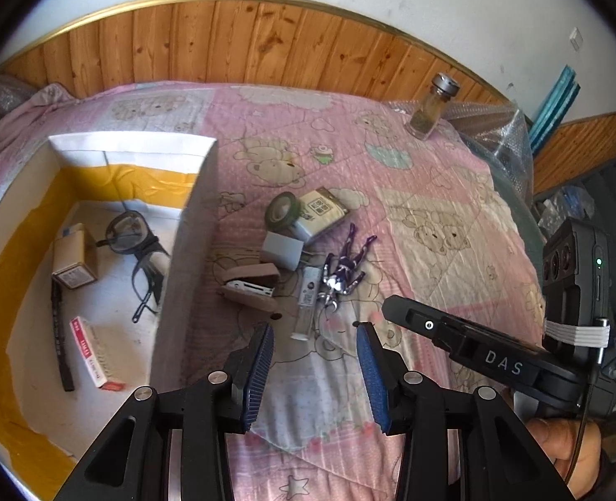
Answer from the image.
Depth of the spot at pixel [100, 196] from the viewer in cm? Digits only.
23.4
Would the box located at [183, 253] be more than 10 cm from the camera in this shot? Return a boolean.
true
What's the depth to the spot at pixel [108, 322] in cm? Digits only.
19.5
Depth to the spot at pixel [114, 287], please. Use cm. Digits only.
21.4
Report the depth value at the spot at pixel [322, 133]. Use cm. Digits only.
44.3
quick check: the spot at pixel [207, 308] or the spot at pixel [438, 213] closer to cam?
spot at pixel [207, 308]
